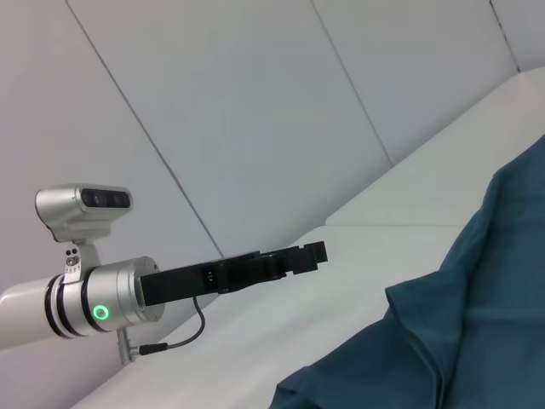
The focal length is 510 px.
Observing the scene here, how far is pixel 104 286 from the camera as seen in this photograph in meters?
0.46

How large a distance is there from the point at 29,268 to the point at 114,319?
1.267ft

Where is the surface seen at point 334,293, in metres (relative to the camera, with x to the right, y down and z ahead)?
(0.069, 0.106, 0.629)

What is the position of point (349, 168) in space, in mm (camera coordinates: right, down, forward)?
(140, -75, 998)

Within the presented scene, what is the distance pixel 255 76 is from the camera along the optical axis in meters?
0.91

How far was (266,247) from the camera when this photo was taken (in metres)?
0.93

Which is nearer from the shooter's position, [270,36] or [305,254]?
[305,254]

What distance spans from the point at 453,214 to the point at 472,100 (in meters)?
0.54

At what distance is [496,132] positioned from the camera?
2.804 feet

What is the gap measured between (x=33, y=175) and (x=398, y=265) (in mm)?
541

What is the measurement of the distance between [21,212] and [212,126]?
12.80 inches

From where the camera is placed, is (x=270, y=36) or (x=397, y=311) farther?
(x=270, y=36)

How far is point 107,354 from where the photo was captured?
0.82 meters

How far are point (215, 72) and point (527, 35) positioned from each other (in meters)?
0.66

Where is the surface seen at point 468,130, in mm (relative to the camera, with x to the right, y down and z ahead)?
(349, -139, 947)

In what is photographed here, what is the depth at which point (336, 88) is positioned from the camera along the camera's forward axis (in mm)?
979

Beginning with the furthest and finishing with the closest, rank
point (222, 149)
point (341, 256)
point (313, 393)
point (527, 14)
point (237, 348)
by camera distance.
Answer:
point (527, 14) > point (222, 149) > point (341, 256) > point (237, 348) > point (313, 393)

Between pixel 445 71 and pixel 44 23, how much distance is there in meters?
0.76

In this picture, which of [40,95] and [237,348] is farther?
[40,95]

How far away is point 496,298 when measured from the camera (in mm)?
432

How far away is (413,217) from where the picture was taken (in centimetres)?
71.4

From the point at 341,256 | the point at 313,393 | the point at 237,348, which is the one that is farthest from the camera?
the point at 341,256

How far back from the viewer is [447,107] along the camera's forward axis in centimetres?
108.4
